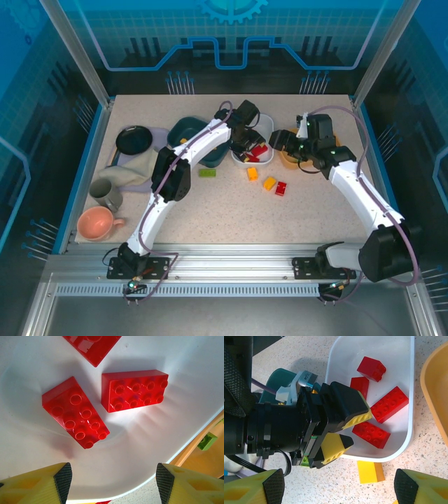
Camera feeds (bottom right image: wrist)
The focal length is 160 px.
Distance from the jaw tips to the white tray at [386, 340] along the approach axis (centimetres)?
29.0 centimeters
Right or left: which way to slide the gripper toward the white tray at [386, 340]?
Right
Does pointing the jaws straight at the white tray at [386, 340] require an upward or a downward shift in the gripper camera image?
Up
